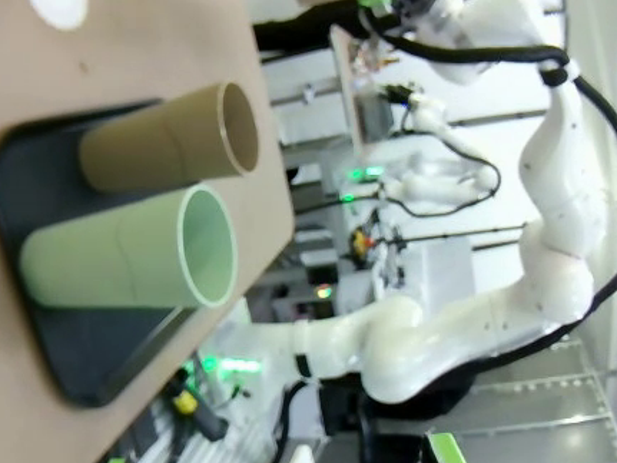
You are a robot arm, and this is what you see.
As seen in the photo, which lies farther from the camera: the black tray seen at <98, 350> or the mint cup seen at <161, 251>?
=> The black tray
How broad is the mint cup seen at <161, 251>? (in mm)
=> 72 mm
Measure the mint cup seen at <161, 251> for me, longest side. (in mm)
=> 170 mm
